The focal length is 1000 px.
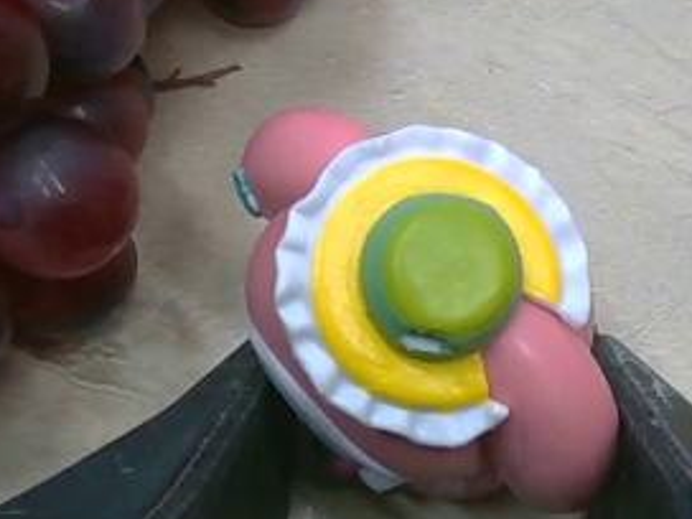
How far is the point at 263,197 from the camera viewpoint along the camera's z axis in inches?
4.81

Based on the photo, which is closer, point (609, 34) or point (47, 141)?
point (47, 141)

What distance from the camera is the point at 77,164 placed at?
12.6 centimetres

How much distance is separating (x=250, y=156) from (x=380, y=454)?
0.040m

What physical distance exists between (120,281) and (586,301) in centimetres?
7.2

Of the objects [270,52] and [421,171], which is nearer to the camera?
[421,171]

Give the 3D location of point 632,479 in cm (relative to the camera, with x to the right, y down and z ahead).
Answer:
(3.0, 2.3, 10.3)

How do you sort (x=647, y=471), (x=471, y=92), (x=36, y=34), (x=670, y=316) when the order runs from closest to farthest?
(x=647, y=471), (x=36, y=34), (x=670, y=316), (x=471, y=92)

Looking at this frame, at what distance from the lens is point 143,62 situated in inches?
6.62

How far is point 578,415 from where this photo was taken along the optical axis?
0.104m

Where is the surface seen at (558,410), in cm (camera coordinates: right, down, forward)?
(2.2, 1.6, 10.3)

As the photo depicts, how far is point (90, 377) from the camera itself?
15.8 cm

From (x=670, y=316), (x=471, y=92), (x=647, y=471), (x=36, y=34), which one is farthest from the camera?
(x=471, y=92)

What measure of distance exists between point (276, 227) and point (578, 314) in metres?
0.035

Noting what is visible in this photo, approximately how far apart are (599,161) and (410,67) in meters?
0.038

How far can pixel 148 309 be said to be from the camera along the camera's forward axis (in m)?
0.163

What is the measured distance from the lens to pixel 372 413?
10.3cm

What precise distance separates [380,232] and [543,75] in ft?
0.290

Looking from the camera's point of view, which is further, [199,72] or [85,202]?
[199,72]

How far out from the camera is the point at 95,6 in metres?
0.129

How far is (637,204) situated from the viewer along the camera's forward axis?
16.6 centimetres

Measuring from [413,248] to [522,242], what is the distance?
1.3 centimetres

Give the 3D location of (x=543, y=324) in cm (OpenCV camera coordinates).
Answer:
(2.1, 0.7, 10.4)
